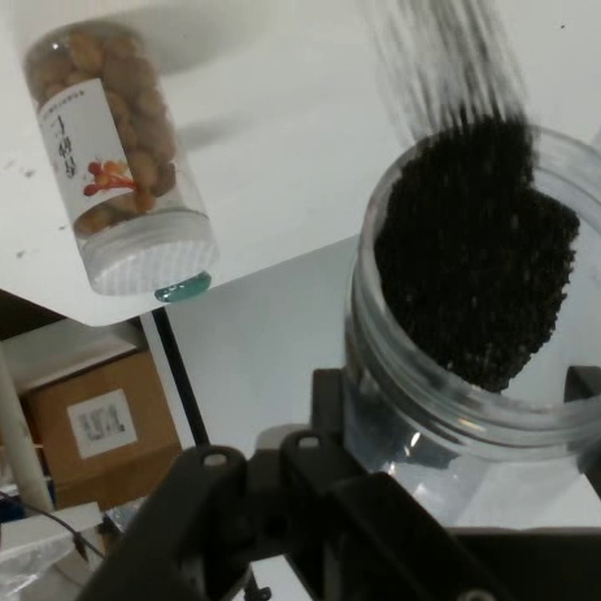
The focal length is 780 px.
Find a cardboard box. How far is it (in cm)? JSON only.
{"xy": [101, 423], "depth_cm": 142.3}
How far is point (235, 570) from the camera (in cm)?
13.8
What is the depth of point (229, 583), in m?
0.137
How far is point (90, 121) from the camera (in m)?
0.372
